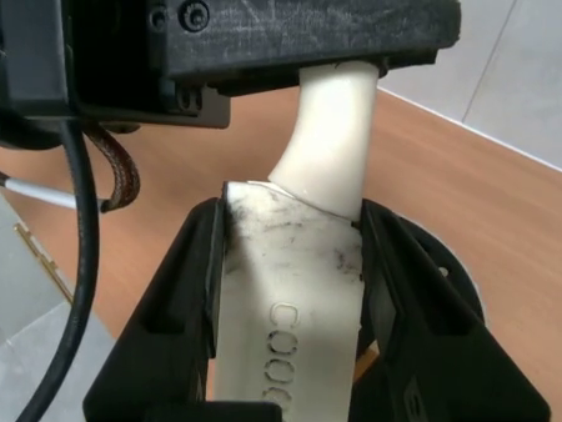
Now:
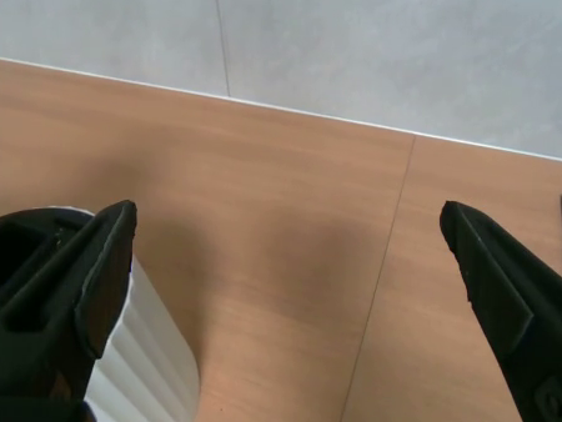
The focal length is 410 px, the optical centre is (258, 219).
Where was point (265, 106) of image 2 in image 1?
[501, 144]
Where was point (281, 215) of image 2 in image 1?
[511, 271]
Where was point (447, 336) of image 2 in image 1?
out of view
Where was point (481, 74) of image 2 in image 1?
out of view
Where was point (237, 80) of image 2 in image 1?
[482, 109]
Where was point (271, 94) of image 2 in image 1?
[516, 134]
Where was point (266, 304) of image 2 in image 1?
hidden
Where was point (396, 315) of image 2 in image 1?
out of view
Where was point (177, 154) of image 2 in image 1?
[400, 167]
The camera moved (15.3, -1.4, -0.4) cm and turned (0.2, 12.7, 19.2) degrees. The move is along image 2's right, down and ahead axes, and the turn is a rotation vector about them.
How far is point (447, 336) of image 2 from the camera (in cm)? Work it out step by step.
Same point in image 1: out of view, so can't triangulate
Depth by eye ≈ 39.7 cm
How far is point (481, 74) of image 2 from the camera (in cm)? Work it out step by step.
Same point in image 1: out of view, so can't triangulate
Depth by eye ≈ 49.8 cm
